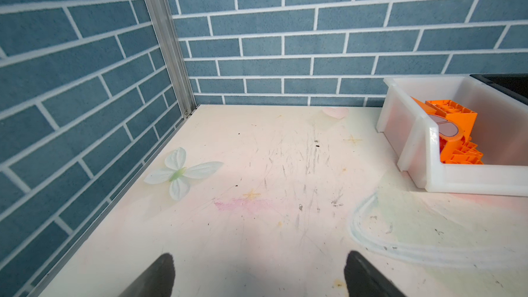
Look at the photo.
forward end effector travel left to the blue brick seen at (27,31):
207 millimeters
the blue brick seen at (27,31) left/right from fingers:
Left 278 millimeters
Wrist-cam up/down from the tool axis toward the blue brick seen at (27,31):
Up
